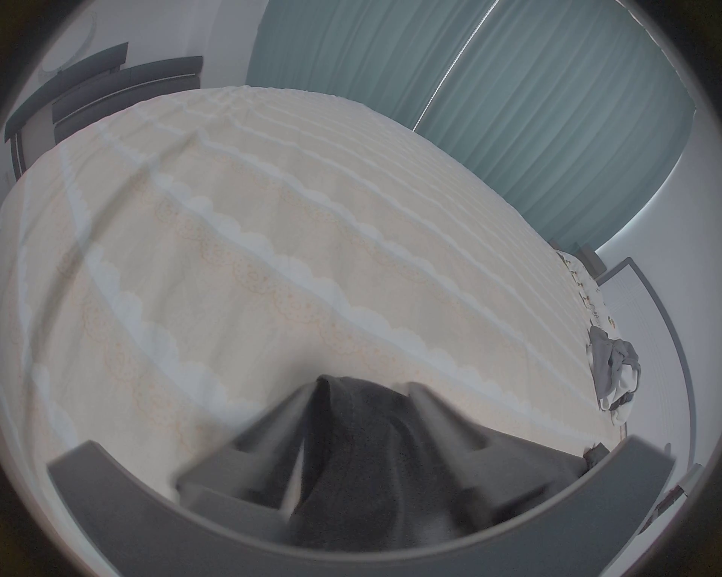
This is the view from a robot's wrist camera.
Find the distance between point 359,233 and the camera. Roughly is fine. Answer: Roughly 0.16 m from the viewpoint.
Judging from the image, how far is point 406,143 from point 359,233? Roughly is fine. Answer: Estimated: 0.55 m.
From the camera's viewpoint, is point 433,309 closer in than point 401,200? Answer yes or no. Answer: yes
how far point 387,201 from point 477,394
Roughly is fine. Answer: That's roughly 0.21 m.
Is point 406,143 nearer to the camera than point 387,201, or the other way round? Answer: Point 387,201 sits closer.
What is the distance between the camera and point 477,394? Roughly is fine. Answer: That's 0.12 m.
